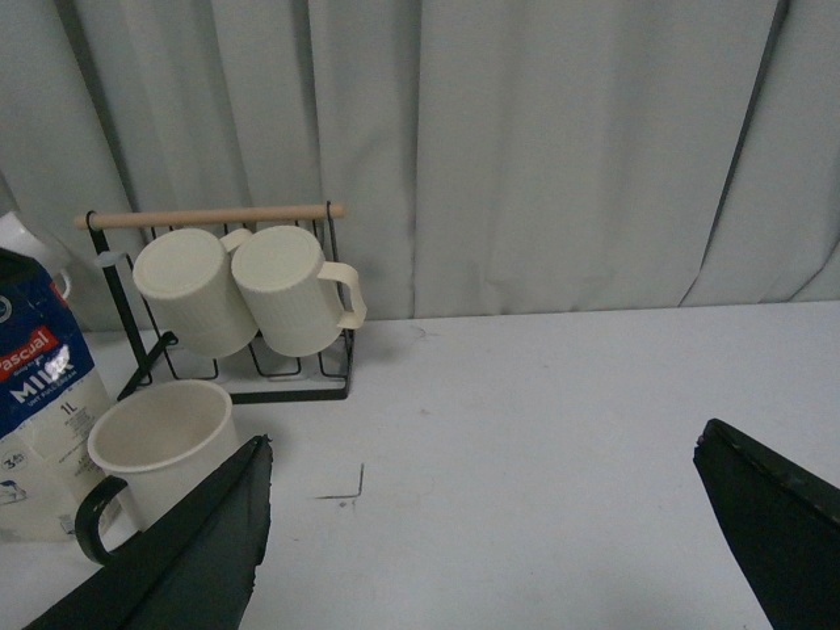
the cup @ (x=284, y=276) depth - 42.1 centimeters
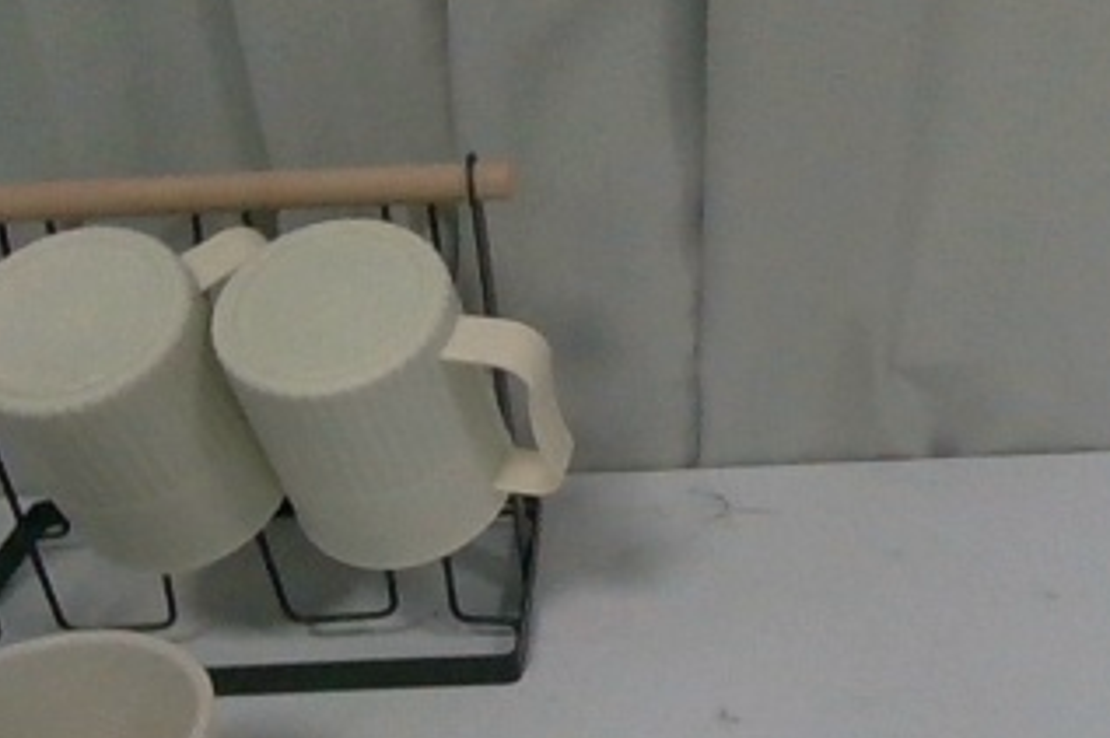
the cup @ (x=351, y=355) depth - 42.1 centimeters
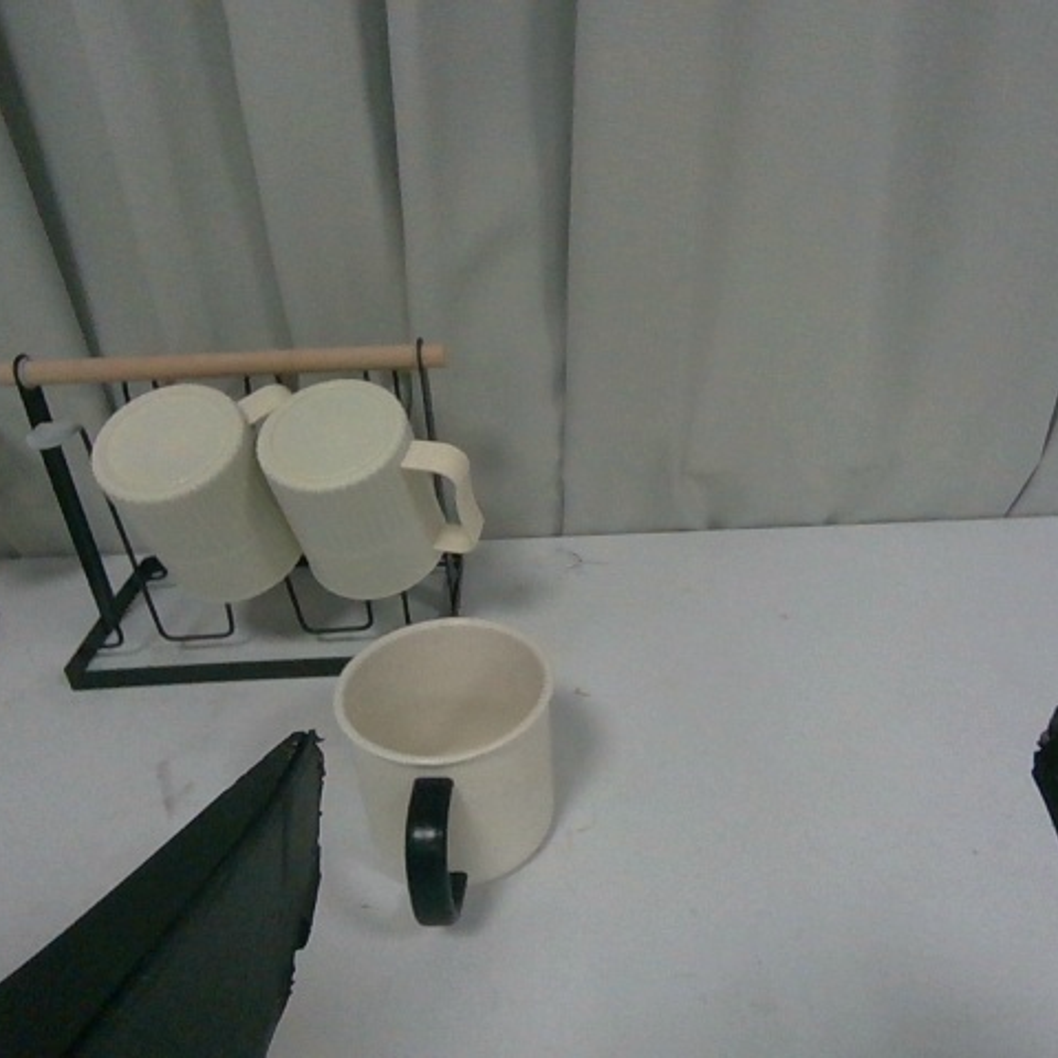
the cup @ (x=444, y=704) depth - 44.3 centimeters
